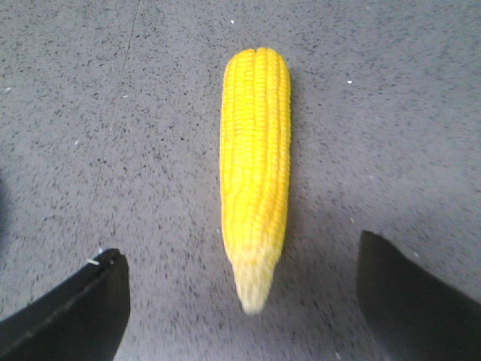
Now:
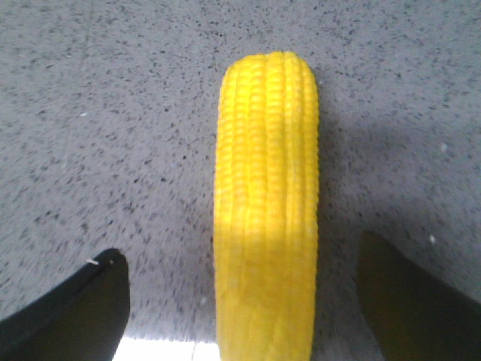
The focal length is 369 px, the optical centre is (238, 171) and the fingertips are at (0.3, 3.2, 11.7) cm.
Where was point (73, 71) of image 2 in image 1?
[118, 67]
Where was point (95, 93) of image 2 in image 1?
[134, 82]
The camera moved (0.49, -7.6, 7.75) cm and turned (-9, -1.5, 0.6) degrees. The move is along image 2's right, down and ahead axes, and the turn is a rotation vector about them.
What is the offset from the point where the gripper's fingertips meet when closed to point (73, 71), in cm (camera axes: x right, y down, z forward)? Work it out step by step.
Match in image 1: (118, 67)
Lens distortion: small
Corrected for the turn = (118, 67) rotated by (9, 1.5, -0.6) degrees = (120, 3)
Parallax in y = 3 − 71 = -68 px
Pixels from centre = 3 − 171 = -168 px
Depth = (focal length × move down − pixels from centre × move ahead) / parallax = (369 × (-7.6) − (-168) × 7.75) / (-68) = (-2804.4 − (-1302)) / (-68) = -1502.4 / (-68) = 22.1 cm
Right of the camera = (x − centre x) × depth / focal length = (73 − 238) × 22.1 / 369 = -9.9 cm
Down from the camera = (y − centre y) × depth / focal length = (71 − 171) × 22.1 / 369 = -6.0 cm
Offset = (right, down, depth) − fingertips = (-9.9, -6.0, 22.1) − (0.3, 3.2, 11.7) = (-10.2, -9.2, 10.4) cm
Between the fingers? no
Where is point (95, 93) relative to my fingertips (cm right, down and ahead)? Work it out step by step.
Match in image 1: (134, 82)
Lens distortion: small
Corrected for the turn = (134, 82) rotated by (9, 1.5, -0.6) degrees = (138, 20)
Parallax in y = 20 − 93 = -73 px
Pixels from centre = 20 − 171 = -151 px
Depth = (focal length × move down − pixels from centre × move ahead) / parallax = (369 × (-7.6) − (-151) × 7.75) / (-73) = (-2804.4 − (-1170.25)) / (-73) = -1634.15 / (-73) = 22.4 cm
Right of the camera = (x − centre x) × depth / focal length = (95 − 238) × 22.4 / 369 = -8.7 cm
Down from the camera = (y − centre y) × depth / focal length = (93 − 171) × 22.4 / 369 = -4.7 cm
Offset = (right, down, depth) − fingertips = (-8.7, -4.7, 22.4) − (0.3, 3.2, 11.7) = (-9.0, -7.9, 10.7) cm
Between the fingers? no
